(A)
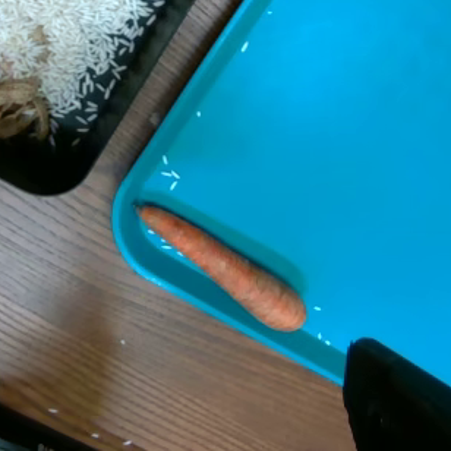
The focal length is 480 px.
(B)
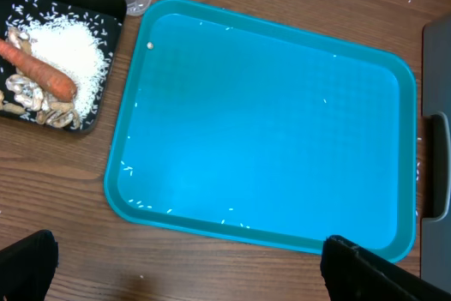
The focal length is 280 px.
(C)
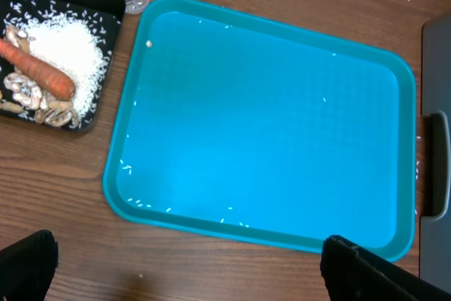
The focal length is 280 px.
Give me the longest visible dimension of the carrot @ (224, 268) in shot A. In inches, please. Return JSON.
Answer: {"estimate_in": 4.8}
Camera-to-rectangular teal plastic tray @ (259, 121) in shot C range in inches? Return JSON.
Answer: {"estimate_in": 15.0}
